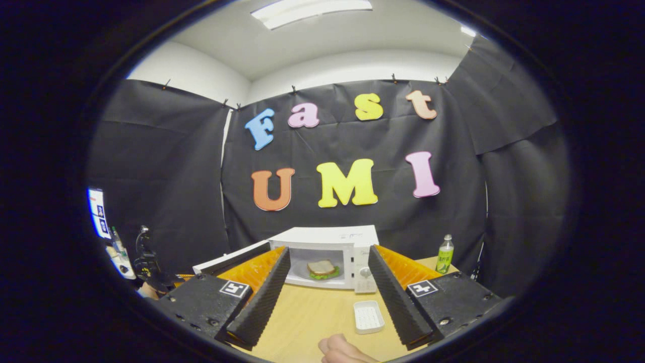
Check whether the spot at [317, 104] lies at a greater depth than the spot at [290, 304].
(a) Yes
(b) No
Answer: (a)
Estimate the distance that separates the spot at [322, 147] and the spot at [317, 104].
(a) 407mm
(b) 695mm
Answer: (a)
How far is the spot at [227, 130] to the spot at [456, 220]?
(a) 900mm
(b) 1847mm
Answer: (b)
